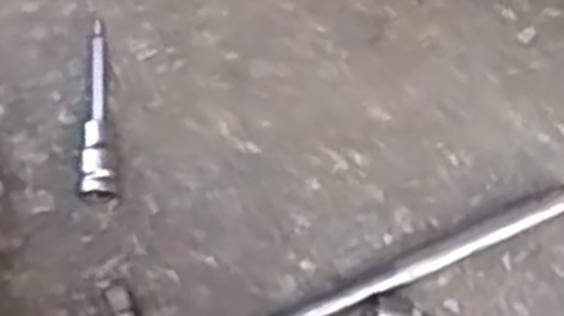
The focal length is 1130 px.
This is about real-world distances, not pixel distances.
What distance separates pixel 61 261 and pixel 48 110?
0.083 meters

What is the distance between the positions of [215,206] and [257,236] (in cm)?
2.7

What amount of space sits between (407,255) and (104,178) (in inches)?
6.34

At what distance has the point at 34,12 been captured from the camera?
62.3 centimetres

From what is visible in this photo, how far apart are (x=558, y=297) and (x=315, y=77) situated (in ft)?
0.556

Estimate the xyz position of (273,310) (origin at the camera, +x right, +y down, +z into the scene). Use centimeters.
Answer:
(-0.4, 7.8, 58.4)

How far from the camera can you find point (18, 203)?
595 mm

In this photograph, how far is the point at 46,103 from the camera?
60.9 cm

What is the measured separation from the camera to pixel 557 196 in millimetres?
593

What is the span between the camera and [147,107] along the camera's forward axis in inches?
24.07

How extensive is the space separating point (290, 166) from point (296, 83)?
46mm

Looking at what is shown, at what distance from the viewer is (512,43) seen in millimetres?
630

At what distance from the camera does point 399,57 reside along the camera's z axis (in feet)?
2.053

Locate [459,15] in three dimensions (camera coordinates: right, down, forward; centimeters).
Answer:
(9.8, -7.9, 63.5)

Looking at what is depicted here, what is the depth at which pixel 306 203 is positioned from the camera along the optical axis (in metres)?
0.601

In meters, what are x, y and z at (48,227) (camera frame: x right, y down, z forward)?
(-0.123, 0.037, 0.594)

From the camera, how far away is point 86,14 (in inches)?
24.53

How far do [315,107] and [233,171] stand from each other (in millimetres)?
56
